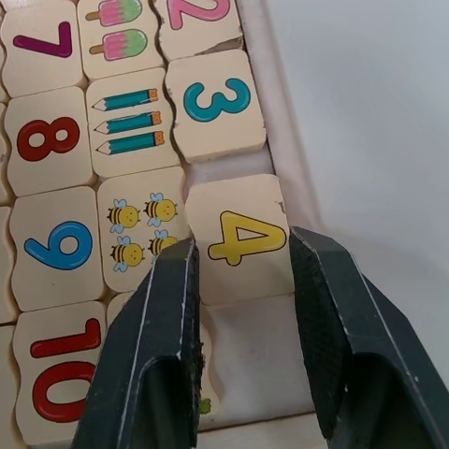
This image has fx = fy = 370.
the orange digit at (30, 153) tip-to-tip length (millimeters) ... 22
